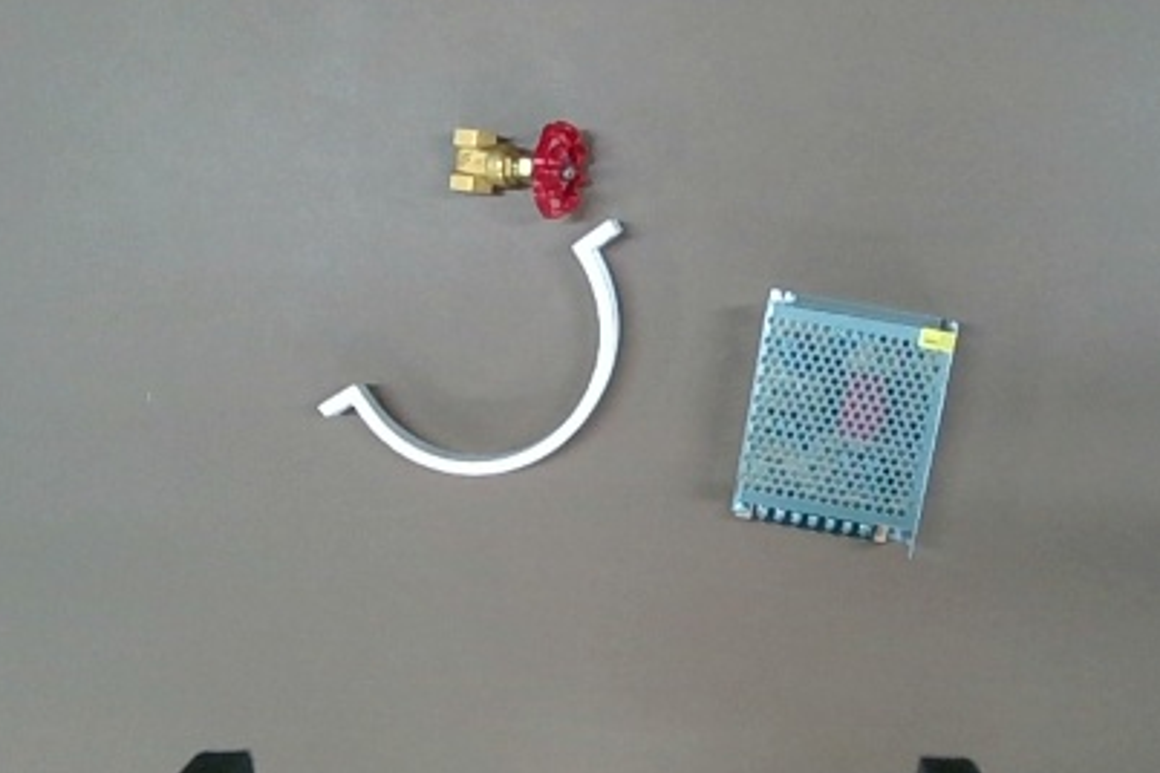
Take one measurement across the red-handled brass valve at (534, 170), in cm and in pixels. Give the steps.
True size ~ 7.3 cm
Opposite edges: (454, 170), (587, 170)
Apparent size = 587 - 454 = 133 px
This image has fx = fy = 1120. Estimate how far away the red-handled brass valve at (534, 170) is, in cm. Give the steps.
Depth = focal length * true size / apparent size = 1120 * 7.3 / 133 = 61.5 cm
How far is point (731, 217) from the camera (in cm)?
62.3
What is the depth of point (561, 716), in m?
0.670
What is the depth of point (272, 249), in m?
0.644
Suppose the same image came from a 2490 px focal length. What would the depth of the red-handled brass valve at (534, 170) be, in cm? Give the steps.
Depth = focal length * true size / apparent size = 2490 * 7.3 / 133 = 136.7 cm
